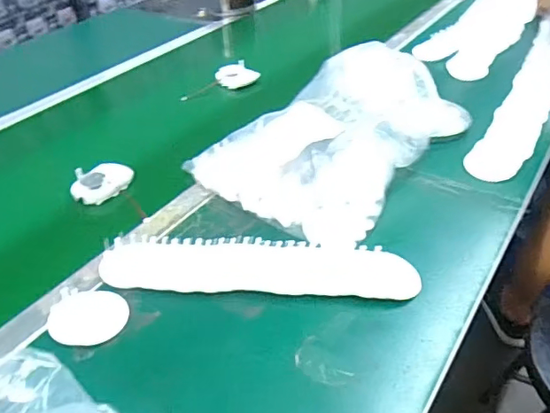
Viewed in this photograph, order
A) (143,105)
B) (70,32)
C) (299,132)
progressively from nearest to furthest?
(299,132) → (143,105) → (70,32)

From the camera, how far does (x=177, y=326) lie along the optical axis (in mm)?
511

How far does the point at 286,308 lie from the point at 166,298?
126mm

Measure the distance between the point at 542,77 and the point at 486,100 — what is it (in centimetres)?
13.8

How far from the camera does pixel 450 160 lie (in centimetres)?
72.9

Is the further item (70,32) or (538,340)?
(70,32)

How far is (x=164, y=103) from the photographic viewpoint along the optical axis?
0.870 m

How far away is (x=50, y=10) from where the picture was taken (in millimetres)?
2204

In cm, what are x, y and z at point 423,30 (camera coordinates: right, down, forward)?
(30.8, -36.4, 108.1)

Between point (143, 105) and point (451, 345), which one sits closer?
point (451, 345)

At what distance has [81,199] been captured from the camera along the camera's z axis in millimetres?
680

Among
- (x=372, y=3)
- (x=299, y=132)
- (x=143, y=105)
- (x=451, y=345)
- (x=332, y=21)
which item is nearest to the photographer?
(x=451, y=345)

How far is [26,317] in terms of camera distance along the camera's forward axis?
0.515 metres

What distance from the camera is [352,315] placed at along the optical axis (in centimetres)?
51.6

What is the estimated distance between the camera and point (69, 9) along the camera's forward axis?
2.267m

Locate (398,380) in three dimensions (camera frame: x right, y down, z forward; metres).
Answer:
(0.108, 0.153, 0.459)

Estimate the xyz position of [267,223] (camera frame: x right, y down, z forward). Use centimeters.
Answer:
(-1.0, 2.1, 62.2)

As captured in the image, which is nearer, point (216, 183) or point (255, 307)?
point (255, 307)

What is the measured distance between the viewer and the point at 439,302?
0.524m

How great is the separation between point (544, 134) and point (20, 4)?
2.053m

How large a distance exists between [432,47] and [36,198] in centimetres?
77.4

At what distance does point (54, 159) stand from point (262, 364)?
43.2 centimetres

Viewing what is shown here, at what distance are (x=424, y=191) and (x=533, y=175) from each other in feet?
0.494
